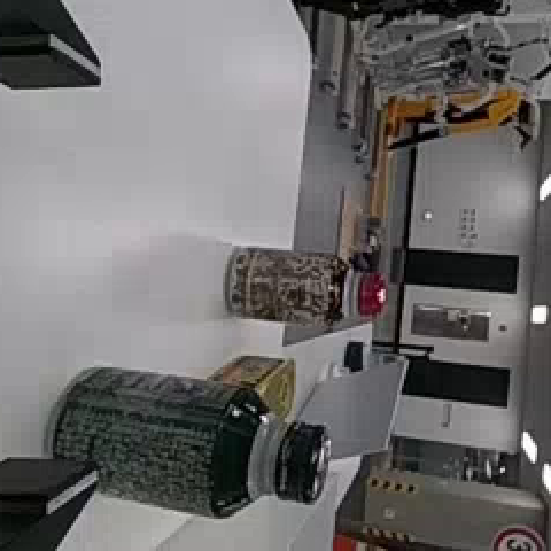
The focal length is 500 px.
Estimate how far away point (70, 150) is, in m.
0.247
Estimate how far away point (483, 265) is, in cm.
992.9
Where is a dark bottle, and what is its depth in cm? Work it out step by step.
Pixel: (157, 439)
Opposite edges: (53, 428), (326, 464)
Span in the image = √((326 - 53)² + (464 - 428)²) = 275 px
True span ≈ 13.8 cm
Depth = focal length × true span / span in the image = 500 × 13.8 / 275 = 25.1 cm
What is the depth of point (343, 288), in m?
0.414
